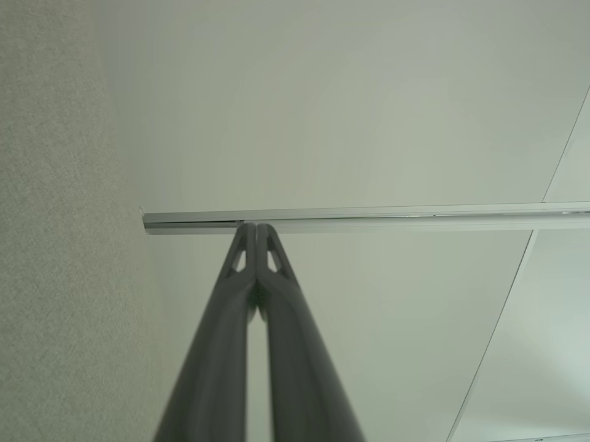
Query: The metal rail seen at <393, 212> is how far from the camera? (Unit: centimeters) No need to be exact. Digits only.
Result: 78
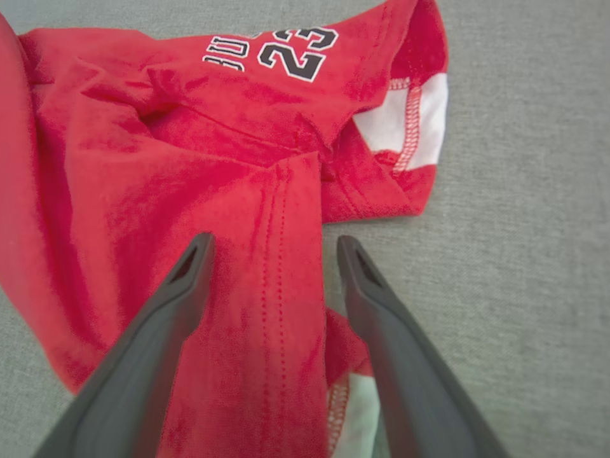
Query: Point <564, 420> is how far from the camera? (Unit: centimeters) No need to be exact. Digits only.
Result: 10
